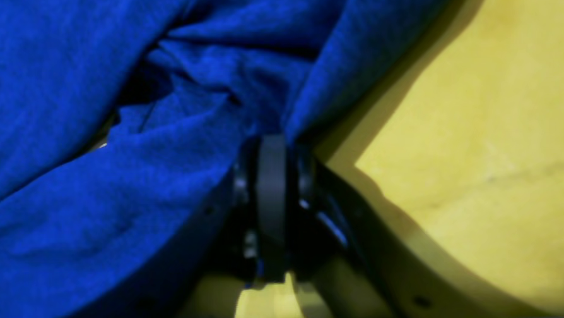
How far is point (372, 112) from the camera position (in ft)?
0.35

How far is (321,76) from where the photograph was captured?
0.330 ft

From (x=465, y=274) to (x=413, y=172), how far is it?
3.3 centimetres

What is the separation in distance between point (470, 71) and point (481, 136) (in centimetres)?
1.9

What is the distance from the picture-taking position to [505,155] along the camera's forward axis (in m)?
0.09

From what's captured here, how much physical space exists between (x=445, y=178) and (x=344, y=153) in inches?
1.23

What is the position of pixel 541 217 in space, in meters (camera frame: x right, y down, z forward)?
(0.069, 0.016, 0.086)

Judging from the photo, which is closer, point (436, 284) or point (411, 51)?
point (436, 284)

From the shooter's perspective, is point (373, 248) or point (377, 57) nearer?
point (373, 248)

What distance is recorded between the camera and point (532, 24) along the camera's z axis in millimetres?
88

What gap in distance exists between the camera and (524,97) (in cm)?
8.9

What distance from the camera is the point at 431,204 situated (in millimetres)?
102

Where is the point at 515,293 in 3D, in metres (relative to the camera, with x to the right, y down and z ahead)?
(0.065, 0.037, 0.090)

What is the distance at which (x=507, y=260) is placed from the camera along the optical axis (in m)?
0.09

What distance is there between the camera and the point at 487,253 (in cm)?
9.3

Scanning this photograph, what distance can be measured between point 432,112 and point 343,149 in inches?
1.14

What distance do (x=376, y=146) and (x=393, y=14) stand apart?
0.04 meters

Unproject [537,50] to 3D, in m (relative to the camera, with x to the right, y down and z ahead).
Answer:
(0.067, -0.028, 0.087)

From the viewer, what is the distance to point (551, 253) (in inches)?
3.36

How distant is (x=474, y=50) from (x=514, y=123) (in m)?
0.02

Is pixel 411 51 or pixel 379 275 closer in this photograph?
pixel 379 275
